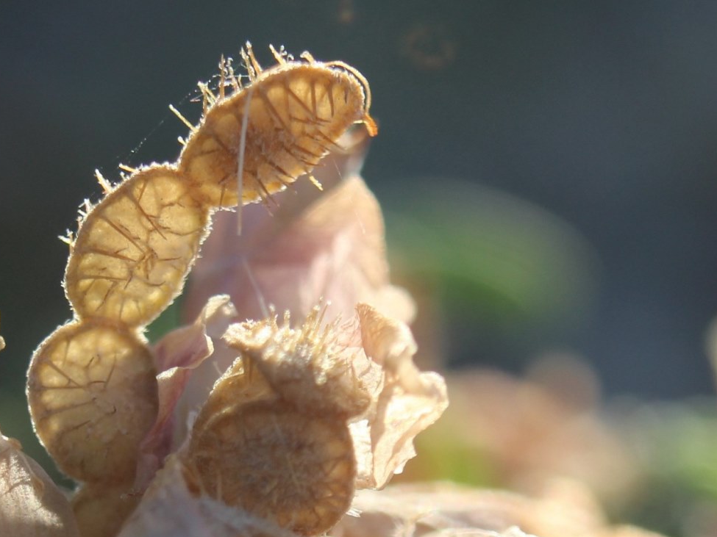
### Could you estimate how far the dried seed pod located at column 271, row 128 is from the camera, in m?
roughly 0.058 metres

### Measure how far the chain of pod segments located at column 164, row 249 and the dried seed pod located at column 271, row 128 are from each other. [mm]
roughly 5 millimetres

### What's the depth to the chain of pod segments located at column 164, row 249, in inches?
roughly 2.4 inches

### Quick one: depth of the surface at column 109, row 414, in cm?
roughly 6.1 centimetres

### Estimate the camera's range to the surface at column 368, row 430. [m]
roughly 0.061 metres

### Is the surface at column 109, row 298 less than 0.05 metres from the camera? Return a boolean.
false

